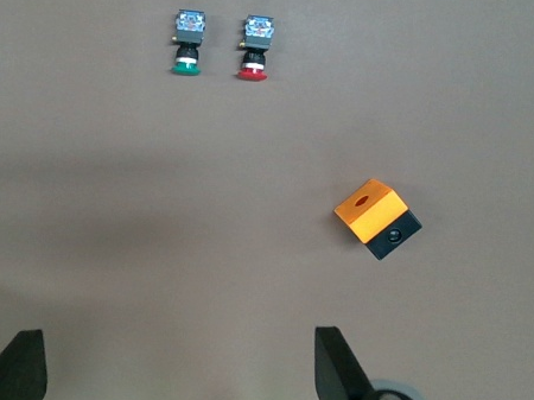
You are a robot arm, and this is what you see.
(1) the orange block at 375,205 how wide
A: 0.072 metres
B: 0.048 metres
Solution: A
